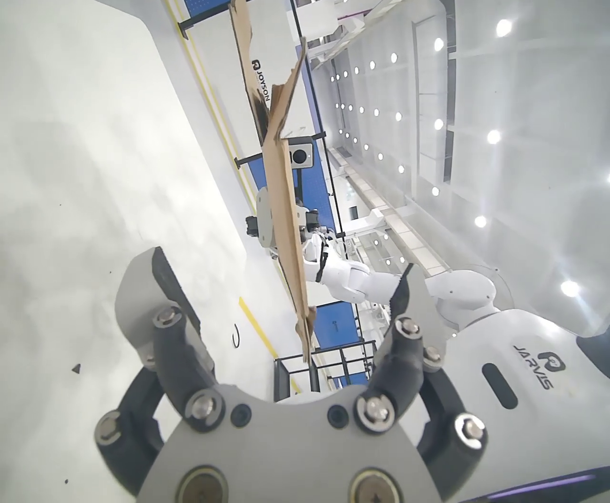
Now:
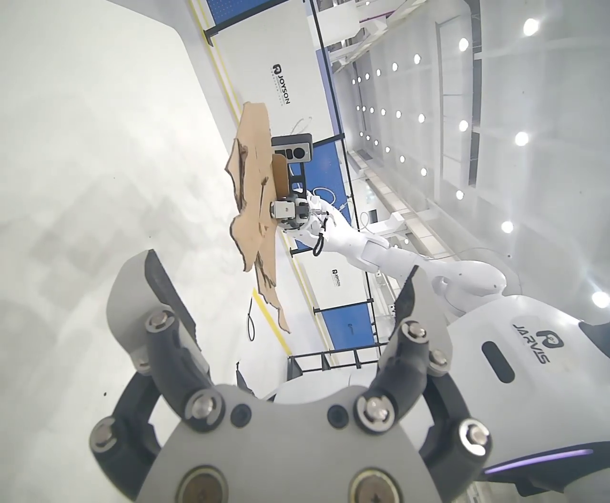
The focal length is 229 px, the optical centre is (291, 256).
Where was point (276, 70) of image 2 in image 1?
[255, 66]
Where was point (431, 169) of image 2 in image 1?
[408, 167]
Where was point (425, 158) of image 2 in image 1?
[403, 155]
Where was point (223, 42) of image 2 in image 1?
[198, 35]
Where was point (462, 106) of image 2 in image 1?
[438, 105]
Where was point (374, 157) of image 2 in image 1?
[353, 155]
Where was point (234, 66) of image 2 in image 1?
[210, 60]
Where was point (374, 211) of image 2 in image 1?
[355, 208]
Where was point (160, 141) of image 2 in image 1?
[125, 154]
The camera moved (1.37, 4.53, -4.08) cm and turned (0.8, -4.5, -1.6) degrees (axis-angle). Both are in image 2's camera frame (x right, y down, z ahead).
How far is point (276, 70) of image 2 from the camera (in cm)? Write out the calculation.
Same point in image 1: (255, 66)
Lens distortion: too large to triangulate
Estimated depth: about 242.9 cm
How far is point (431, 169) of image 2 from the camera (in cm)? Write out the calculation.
Same point in image 1: (408, 167)
Lens distortion: small
Without the rotation = (408, 167) rotated by (-0.8, 4.5, 1.6) degrees = (434, 170)
Disparity in x = 434 - 431 = 3 px, too small to triangulate
Estimated depth: about 521.5 cm
